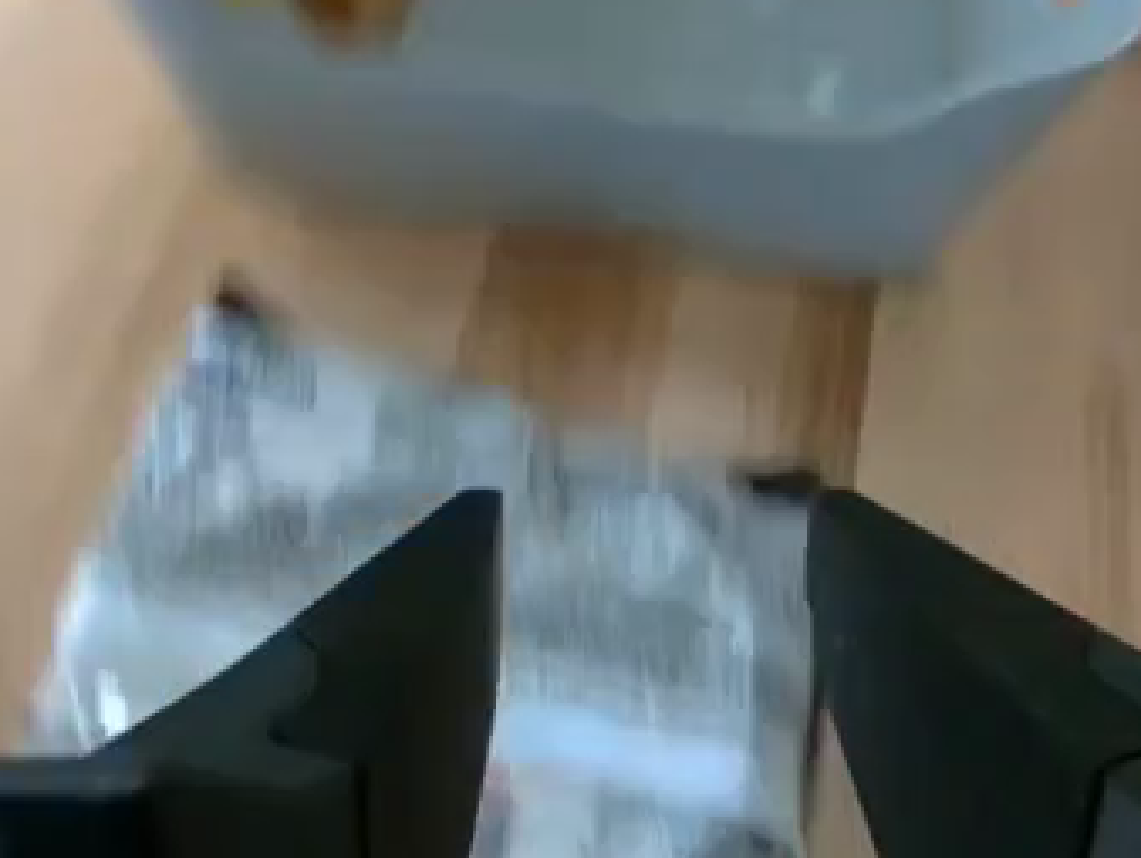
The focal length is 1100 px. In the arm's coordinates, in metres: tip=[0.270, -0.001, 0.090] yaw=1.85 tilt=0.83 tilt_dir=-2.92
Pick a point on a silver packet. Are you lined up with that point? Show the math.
Silver packet: at (616, 623)
Going straight down, the gripper lands at: (607, 693)
Error right in the picture ~ 0.002 m
Error up in the picture ~ 0.011 m
Picture right, in the arm's axes = (cos(yaw), sin(yaw)) = (cos(1.85), sin(1.85)) = (-0.276, 0.961)
Picture up, in the arm's axes = (-sin(yaw), cos(yaw)) = (-0.961, -0.276)
Move = error right * picture right + error up * picture up = 0.002 * (-0.276, 0.961) + 0.011 * (-0.961, -0.276) = (-0.011, -0.001) m
New position = tip + move = (0.270, -0.001) + (-0.011, -0.001) = (0.259, -0.002) m
Length of the move = sqrt((-0.011)**2 + (-0.001)**2) = 0.011 m
Lined up (within 0.02 m)? 0.011 < 0.02, so yes
